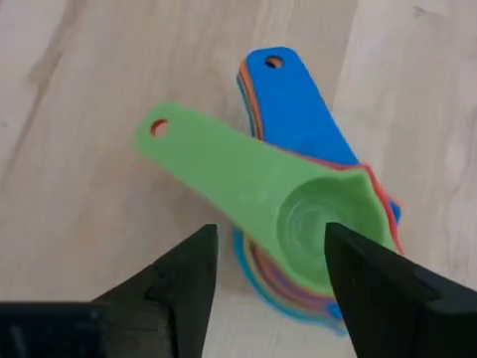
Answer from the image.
Sideways adjustment for the green cup at <307, 214> in cm? Reply in plain English.
Answer: 1.9 cm to the right or so.
Please tell me the depth of the green cup at <307, 214> as seen from the camera. Measure in cm. Reply in plain English.
Answer: About 14.1 cm.
